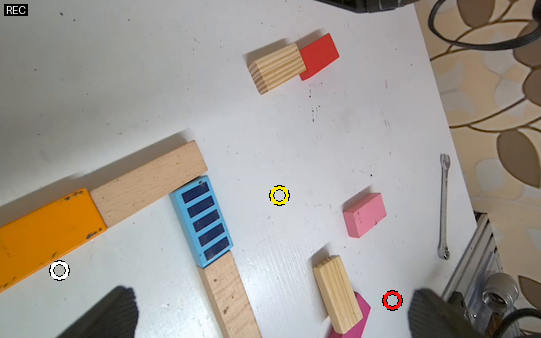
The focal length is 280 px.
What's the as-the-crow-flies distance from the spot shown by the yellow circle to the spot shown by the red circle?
0.219m
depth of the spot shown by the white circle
0.176m
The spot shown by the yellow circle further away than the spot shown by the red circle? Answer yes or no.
no
